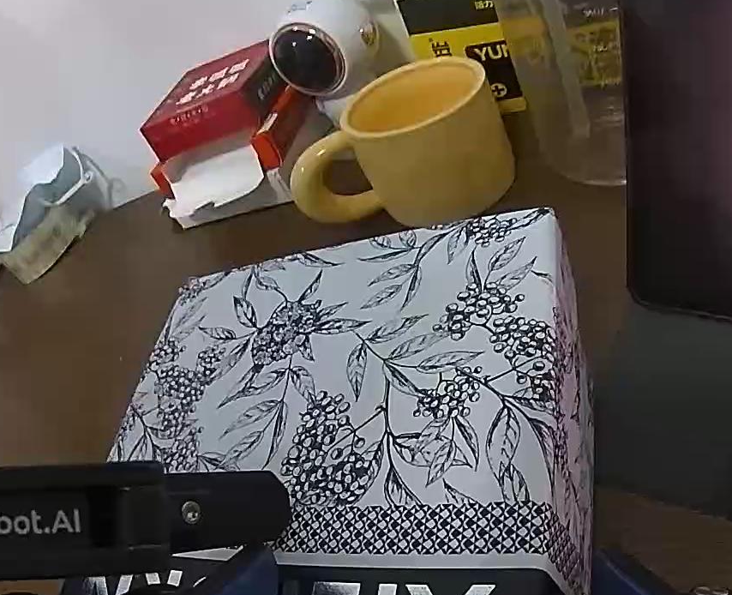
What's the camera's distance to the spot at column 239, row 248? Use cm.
about 47.7 centimeters
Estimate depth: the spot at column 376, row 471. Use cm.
about 16.1 centimeters
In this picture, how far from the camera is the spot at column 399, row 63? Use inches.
about 19.2 inches
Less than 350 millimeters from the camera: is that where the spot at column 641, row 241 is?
yes
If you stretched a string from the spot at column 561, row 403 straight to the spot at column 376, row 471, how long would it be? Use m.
about 0.051 meters
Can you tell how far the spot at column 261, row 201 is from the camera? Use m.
about 0.493 meters
